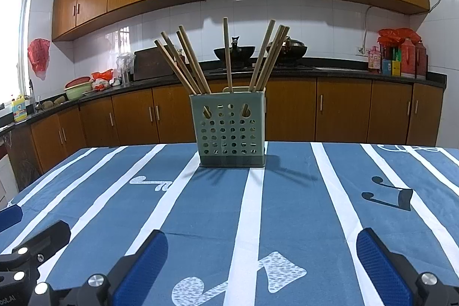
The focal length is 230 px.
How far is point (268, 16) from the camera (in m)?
1.695
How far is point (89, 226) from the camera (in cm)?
26.5
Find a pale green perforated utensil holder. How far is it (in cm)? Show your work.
Position in the image: (229, 129)
Edges: (194, 127), (264, 127)
Size in the image = 264 - 194 = 70 px
Physical size ≈ 13.0 cm
Distance from the camera = focal length · physical size / size in the image = 230 · 13.0 / 70 = 42.7 cm
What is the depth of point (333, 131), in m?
1.584
